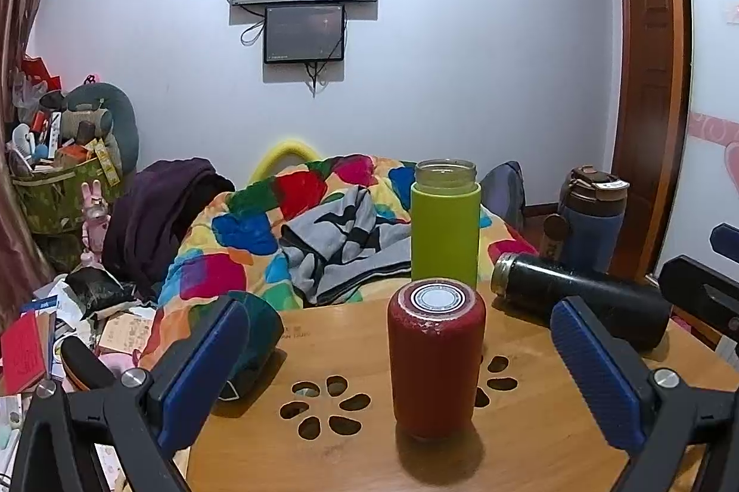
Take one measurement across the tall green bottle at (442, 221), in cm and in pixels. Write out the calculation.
Physical span ≈ 5.9 cm
Endpoints: (411, 221), (478, 223)
Span in pixels = √((478 − 411)² + (223 − 221)²) = 67 px
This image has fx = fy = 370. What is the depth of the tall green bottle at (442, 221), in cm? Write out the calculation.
Depth = focal length × physical span ÷ span in pixels = 370 × 5.9 ÷ 67 = 32.6 cm
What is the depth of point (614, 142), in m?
2.409
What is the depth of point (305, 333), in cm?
37.6
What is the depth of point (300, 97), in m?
1.828
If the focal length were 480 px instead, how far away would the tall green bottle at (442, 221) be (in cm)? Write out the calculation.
Depth = focal length × physical span ÷ span in pixels = 480 × 5.9 ÷ 67 = 42.3 cm
